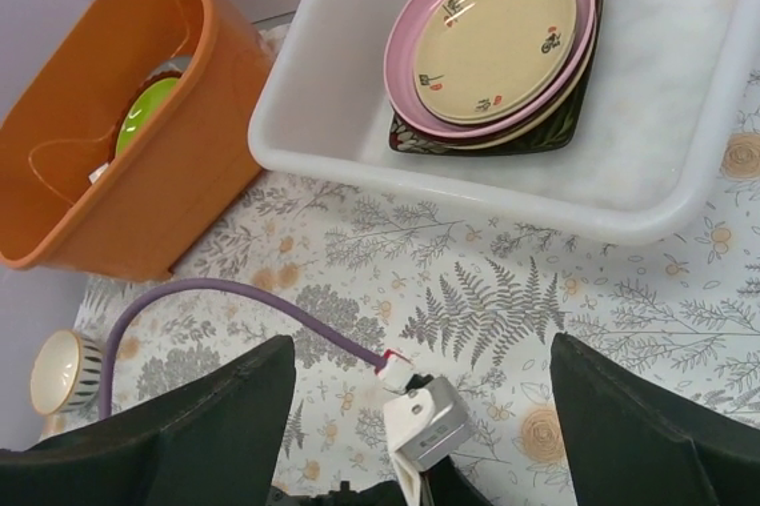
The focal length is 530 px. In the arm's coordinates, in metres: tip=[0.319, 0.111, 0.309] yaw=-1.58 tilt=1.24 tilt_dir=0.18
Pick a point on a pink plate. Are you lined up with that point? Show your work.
Pink plate: pixel (414, 19)
Going straight down, the gripper lands at: (613, 412)
Offset right in the image ≈ -0.133 m
Offset up in the image ≈ 0.371 m
Image right, in the arm's axes = (cos(yaw), sin(yaw)) = (cos(-1.58), sin(-1.58)) = (-0.009, -1.000)
Image up, in the arm's axes = (-sin(yaw), cos(yaw)) = (1.000, -0.009)
Move = offset right × image right + offset up × image up = -0.133 × (-0.009, -1.000) + 0.371 × (1.000, -0.009) = (0.372, 0.130) m
Goal = tip + move = (0.319, 0.111) + (0.372, 0.130) = (0.691, 0.241) m
Distance to move = √(0.372² + 0.130²) = 0.394 m
Lined up (within 0.02 m)? 0.394 ≥ 0.02, so no
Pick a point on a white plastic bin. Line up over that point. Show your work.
White plastic bin: pixel (686, 13)
Going straight down, the gripper lands at: (613, 412)
Offset right in the image ≈ 0.097 m
Offset up in the image ≈ 0.325 m
Image right, in the arm's axes = (cos(yaw), sin(yaw)) = (cos(-1.58), sin(-1.58)) = (-0.009, -1.000)
Image up, in the arm's axes = (-sin(yaw), cos(yaw)) = (1.000, -0.009)
Move = offset right × image right + offset up × image up = 0.097 × (-0.009, -1.000) + 0.325 × (1.000, -0.009) = (0.324, -0.100) m
Goal = tip + move = (0.319, 0.111) + (0.324, -0.100) = (0.643, 0.011) m
Distance to move = √(0.324² + (-0.100)²) = 0.339 m
Lined up already (within 0.02 m)? 0.339 ≥ 0.02, so no
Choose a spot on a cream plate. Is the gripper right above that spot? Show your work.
Cream plate: pixel (499, 36)
Going straight down, the gripper lands at: (613, 412)
Offset right in the image ≈ -0.050 m
Offset up in the image ≈ 0.318 m
Image right, in the arm's axes = (cos(yaw), sin(yaw)) = (cos(-1.58), sin(-1.58)) = (-0.009, -1.000)
Image up, in the arm's axes = (-sin(yaw), cos(yaw)) = (1.000, -0.009)
Move = offset right × image right + offset up × image up = -0.050 × (-0.009, -1.000) + 0.318 × (1.000, -0.009) = (0.318, 0.047) m
Goal = tip + move = (0.319, 0.111) + (0.318, 0.047) = (0.637, 0.158) m
Distance to move = √(0.318² + 0.047²) = 0.321 m
Lined up (within 0.02 m)? 0.321 ≥ 0.02, so no
